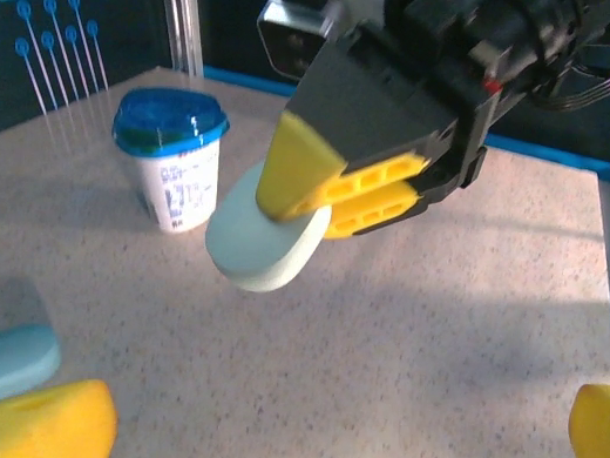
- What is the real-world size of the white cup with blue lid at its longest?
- Approximately 12.1 centimeters.
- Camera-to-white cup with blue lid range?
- Approximately 37.1 centimeters.
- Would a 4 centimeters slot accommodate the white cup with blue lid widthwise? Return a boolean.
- False
